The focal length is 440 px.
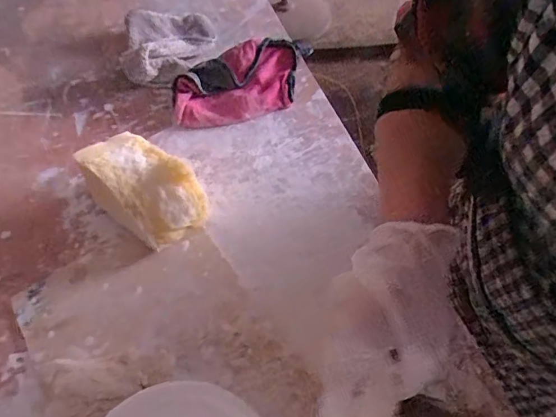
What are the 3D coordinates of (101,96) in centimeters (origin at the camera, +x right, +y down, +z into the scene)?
(-28.2, -17.8, 68.8)

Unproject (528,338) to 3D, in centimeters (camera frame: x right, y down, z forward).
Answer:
(21.0, 10.9, 37.5)

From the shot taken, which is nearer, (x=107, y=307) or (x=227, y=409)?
(x=227, y=409)

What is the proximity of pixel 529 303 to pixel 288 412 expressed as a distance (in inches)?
9.14

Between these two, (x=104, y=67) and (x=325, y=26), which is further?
(x=325, y=26)

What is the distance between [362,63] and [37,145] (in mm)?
1190

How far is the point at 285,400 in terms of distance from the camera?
0.424m

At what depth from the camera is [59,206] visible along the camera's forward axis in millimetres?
559

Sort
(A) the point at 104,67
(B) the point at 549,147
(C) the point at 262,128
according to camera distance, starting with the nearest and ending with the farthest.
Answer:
(B) the point at 549,147 < (C) the point at 262,128 < (A) the point at 104,67

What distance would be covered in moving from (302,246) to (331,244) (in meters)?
0.035

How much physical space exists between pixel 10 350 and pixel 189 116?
0.366 meters

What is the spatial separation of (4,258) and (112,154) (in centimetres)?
18.9

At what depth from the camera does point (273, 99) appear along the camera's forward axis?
0.652 metres

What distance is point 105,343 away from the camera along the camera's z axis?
1.496ft

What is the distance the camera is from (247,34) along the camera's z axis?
769mm

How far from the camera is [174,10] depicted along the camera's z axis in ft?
2.582

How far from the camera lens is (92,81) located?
27.89 inches

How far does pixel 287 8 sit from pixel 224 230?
4.859 ft

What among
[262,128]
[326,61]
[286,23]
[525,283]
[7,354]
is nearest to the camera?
[525,283]

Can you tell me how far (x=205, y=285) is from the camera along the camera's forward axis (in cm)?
49.4

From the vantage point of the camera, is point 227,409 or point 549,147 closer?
point 549,147

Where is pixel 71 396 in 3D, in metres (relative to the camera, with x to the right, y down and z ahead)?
(-0.192, 0.175, 0.400)

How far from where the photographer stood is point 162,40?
716 mm
